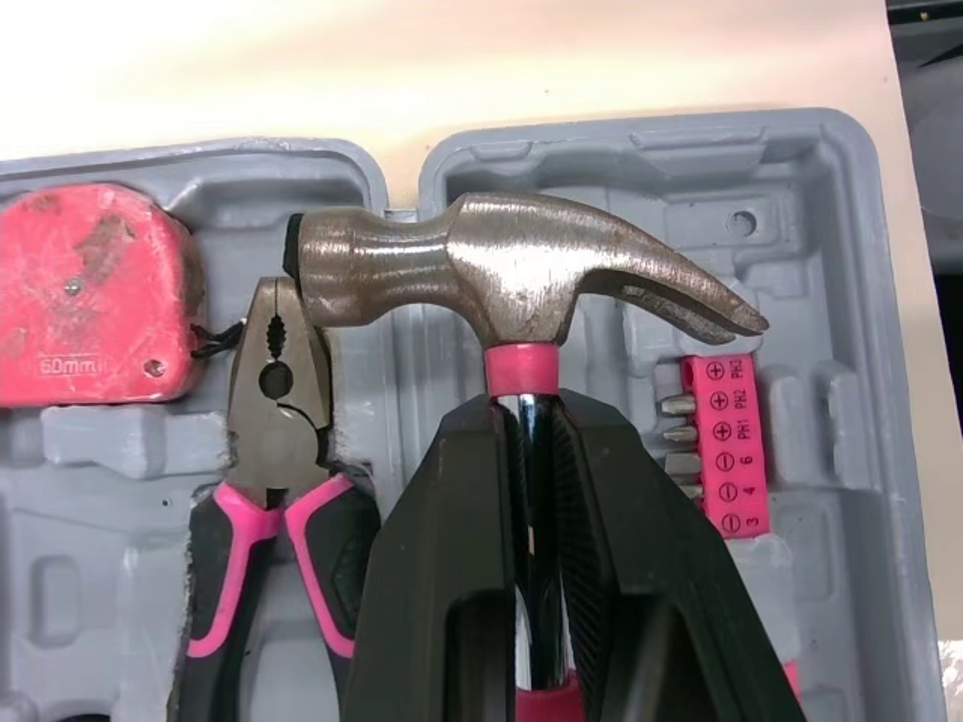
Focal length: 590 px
If the red tape measure is tapped gently on its right side as the camera sees it, so it shifts a bit, are the pink bit strip and the red tape measure further apart or closer together afterwards?
further apart

If tape were laid horizontally from the left edge of the picture, which would it reach using less tape, the red tape measure or the pink bit strip?
the red tape measure

